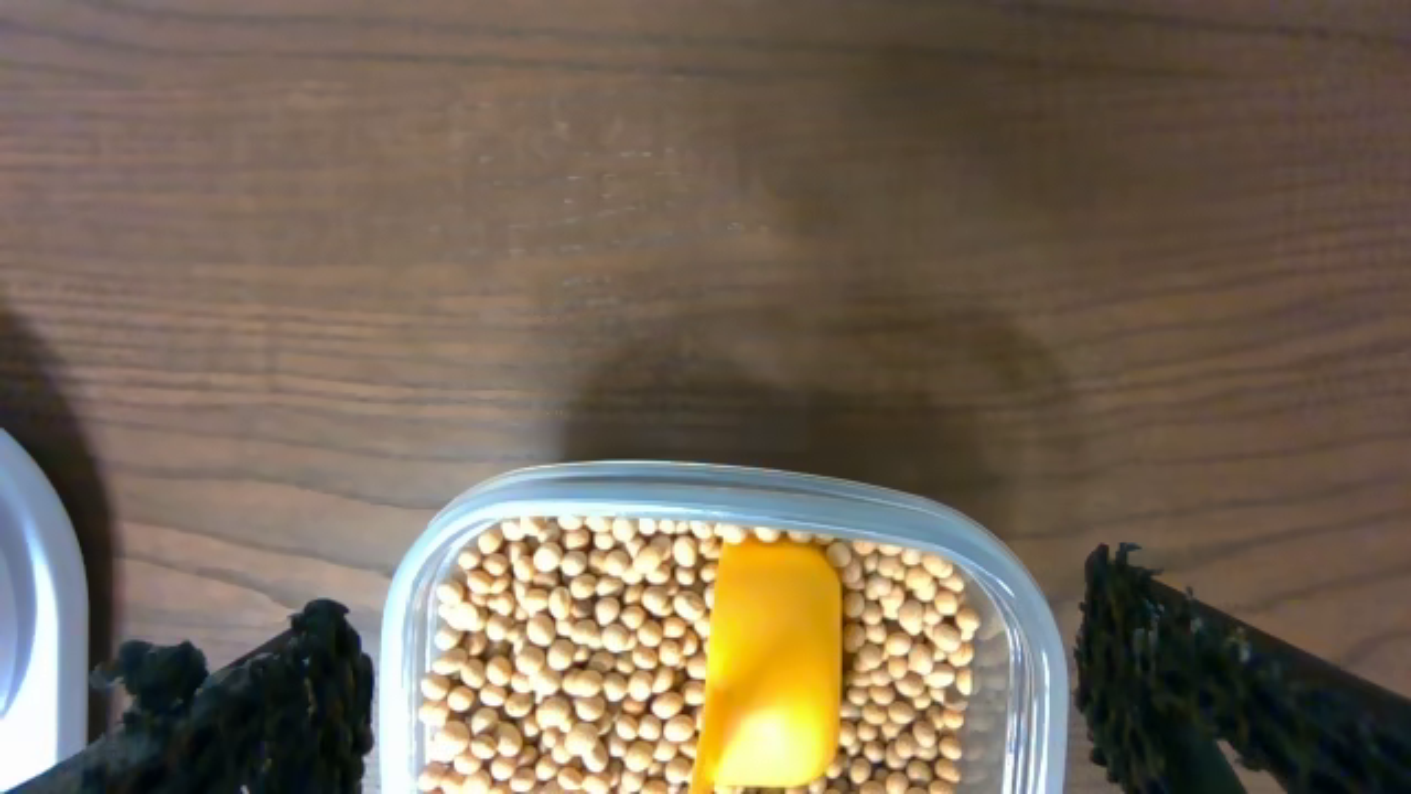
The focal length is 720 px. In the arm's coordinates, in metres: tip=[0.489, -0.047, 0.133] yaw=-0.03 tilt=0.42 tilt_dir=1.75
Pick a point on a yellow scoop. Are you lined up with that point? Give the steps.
Yellow scoop: pixel (766, 746)
Where the gripper would land: (731, 530)
Offset right in the image ≈ 0.008 m
Offset up in the image ≈ -0.046 m
Image right, in the arm's axes = (cos(yaw), sin(yaw)) = (cos(-0.03), sin(-0.03)) = (1.000, -0.030)
Image up, in the arm's axes = (-sin(yaw), cos(yaw)) = (0.030, 1.000)
Move = offset right × image right + offset up × image up = 0.008 × (1.000, -0.030) + (-0.046) × (0.030, 1.000) = (0.007, -0.046) m
New position = tip + move = (0.489, -0.047) + (0.007, -0.046) = (0.496, -0.093) m
Length of the move = √(0.007² + (-0.046)²) = 0.047 m
Lined up (within 0.02 m)? 0.047 ≥ 0.02, so no
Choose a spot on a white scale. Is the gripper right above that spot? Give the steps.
White scale: pixel (40, 563)
Where the gripper would land: (731, 530)
Offset right in the image ≈ -0.235 m
Offset up in the image ≈ -0.026 m
Image right, in the arm's axes = (cos(yaw), sin(yaw)) = (cos(-0.03), sin(-0.03)) = (1.000, -0.030)
Image up, in the arm's axes = (-sin(yaw), cos(yaw)) = (0.030, 1.000)
Move = offset right × image right + offset up × image up = -0.235 × (1.000, -0.030) + (-0.026) × (0.030, 1.000) = (-0.236, -0.019) m
New position = tip + move = (0.489, -0.047) + (-0.236, -0.019) = (0.253, -0.066) m
Length of the move = √((-0.236)² + (-0.019)²) = 0.237 m
Lined up (within 0.02 m)? 0.237 ≥ 0.02, so no
